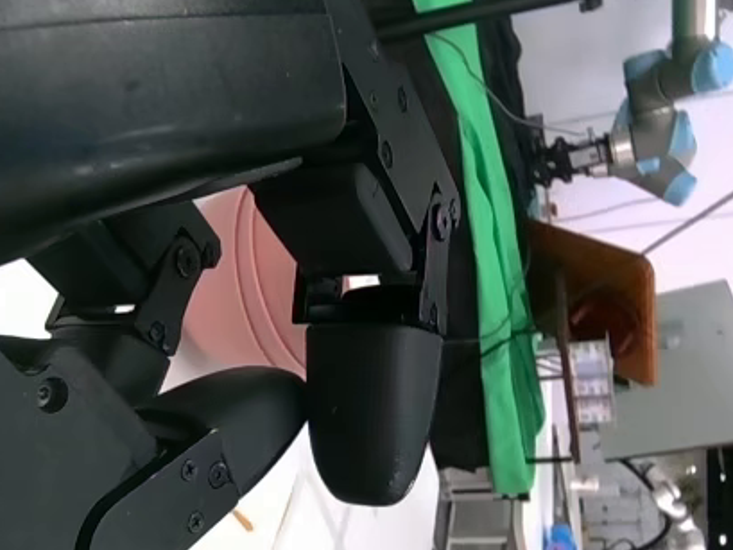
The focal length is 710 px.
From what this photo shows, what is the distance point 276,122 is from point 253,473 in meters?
0.063

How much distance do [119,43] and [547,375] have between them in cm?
125.5

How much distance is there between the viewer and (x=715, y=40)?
1212 millimetres

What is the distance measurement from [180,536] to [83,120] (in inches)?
2.56

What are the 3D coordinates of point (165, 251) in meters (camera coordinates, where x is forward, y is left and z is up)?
(0.129, 0.036, 0.004)

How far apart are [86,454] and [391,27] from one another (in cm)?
78.7

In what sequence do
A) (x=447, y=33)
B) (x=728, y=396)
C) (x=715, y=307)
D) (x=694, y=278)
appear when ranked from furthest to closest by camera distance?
(x=694, y=278)
(x=715, y=307)
(x=728, y=396)
(x=447, y=33)

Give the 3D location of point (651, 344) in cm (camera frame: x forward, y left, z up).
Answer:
(116.5, -46.8, -11.6)

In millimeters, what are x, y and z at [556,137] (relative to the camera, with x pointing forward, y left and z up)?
(1409, -370, 268)

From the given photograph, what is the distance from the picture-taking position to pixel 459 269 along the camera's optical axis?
99.7cm

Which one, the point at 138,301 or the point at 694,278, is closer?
the point at 138,301

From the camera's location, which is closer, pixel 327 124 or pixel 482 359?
pixel 327 124

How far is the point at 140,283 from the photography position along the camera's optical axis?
12.5 cm

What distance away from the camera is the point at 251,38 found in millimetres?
78

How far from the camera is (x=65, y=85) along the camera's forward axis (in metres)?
0.061

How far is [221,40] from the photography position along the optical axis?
7.4 centimetres

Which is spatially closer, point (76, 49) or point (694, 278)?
point (76, 49)

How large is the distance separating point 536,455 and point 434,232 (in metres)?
1.141

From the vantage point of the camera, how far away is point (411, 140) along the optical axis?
0.427 feet

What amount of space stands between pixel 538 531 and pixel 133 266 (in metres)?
1.426

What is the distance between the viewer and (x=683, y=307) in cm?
162.9

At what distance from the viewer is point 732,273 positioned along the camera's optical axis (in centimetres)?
194.5

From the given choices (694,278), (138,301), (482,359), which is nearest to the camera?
(138,301)
